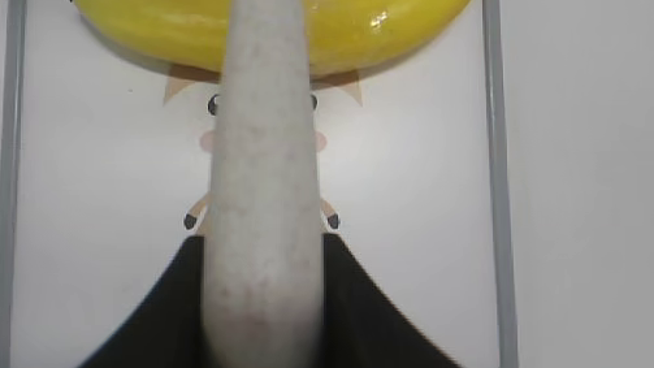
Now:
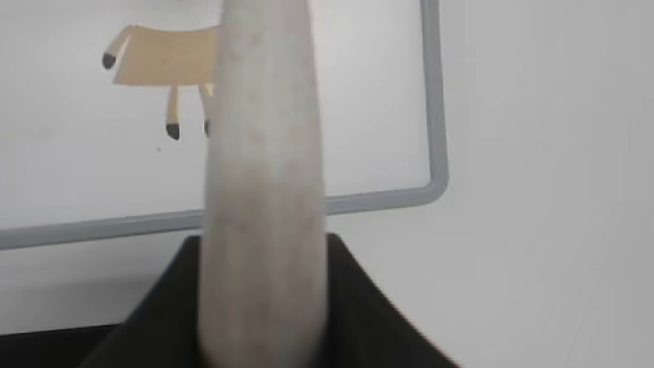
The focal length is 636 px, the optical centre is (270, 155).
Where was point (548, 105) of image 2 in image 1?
[623, 296]
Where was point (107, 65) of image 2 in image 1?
[188, 225]
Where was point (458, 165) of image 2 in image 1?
[530, 352]
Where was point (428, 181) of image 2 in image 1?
out of view
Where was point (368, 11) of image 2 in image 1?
[440, 189]
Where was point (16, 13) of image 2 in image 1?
[112, 173]
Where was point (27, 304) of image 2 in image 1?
out of view
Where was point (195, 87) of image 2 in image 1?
hidden
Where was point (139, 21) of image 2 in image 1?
hidden
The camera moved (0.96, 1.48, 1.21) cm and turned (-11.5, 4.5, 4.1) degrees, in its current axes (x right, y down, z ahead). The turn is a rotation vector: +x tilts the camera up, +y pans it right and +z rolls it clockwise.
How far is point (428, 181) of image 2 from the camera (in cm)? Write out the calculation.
Match in image 1: out of view, so can't triangulate
Estimated depth ~ 27.6 cm
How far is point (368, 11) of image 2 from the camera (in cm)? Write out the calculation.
Match in image 1: (440, 189)
Lens distortion: small
With the camera's turn undone = (440, 189) rotated by (11.5, -4.5, -4.1) degrees = (386, 51)
Disparity in y = 51 - 11 = 40 px
Pixels from centre = 51 - 155 = -104 px
Depth = (focal length * move down - pixels from centre * move ahead) / disparity = (636 * 1.48 - (-104) * 1.21) / 40 = (941.28 - (-125.84)) / 40 = 1067.12 / 40 = 26.7 cm
